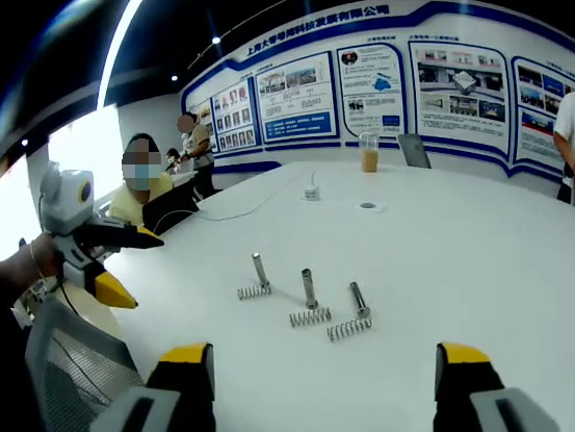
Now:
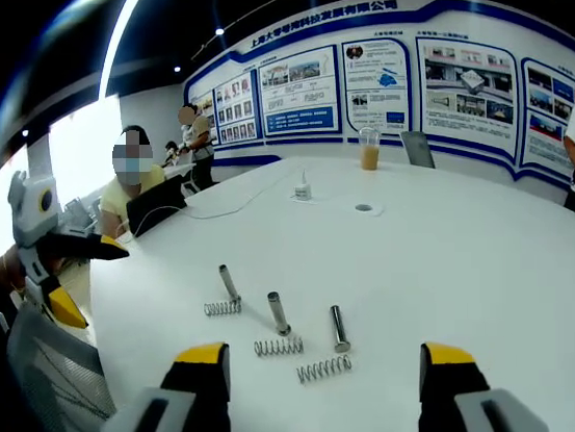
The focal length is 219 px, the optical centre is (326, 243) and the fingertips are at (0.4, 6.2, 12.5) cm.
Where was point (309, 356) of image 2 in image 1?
[336, 322]
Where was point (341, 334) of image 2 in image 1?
[362, 303]
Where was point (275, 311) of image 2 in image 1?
[306, 287]
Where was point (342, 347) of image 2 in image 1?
[364, 312]
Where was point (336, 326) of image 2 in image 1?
[356, 299]
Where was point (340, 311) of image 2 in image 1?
[358, 287]
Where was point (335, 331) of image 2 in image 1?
[356, 303]
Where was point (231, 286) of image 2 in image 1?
[262, 272]
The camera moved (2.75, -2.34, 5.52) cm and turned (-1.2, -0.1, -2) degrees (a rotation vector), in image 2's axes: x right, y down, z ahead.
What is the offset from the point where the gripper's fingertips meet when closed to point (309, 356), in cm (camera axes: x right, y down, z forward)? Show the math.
Same point in image 1: (336, 322)
Lens distortion: too large to triangulate
Depth by eye ≈ 20.4 cm
Right of the camera ≈ -1.7 cm
Down from the camera ≈ 11.6 cm
Offset = (right, down, depth) - fingertips = (-1.7, 11.6, 20.4) - (0.4, 6.2, 12.5) = (-2.1, 5.4, 7.9) cm
Would the fingertips close on that exact spot? no
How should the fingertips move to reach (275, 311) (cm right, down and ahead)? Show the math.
Same point in image 1: (306, 287)
Lens distortion: too large to triangulate
Depth by eye ≈ 21.0 cm
Right of the camera ≈ -5.2 cm
Down from the camera ≈ 6.9 cm
Offset = (right, down, depth) - fingertips = (-5.2, 6.9, 21.0) - (0.4, 6.2, 12.5) = (-5.6, 0.7, 8.5) cm
Would the fingertips close on that exact spot? no
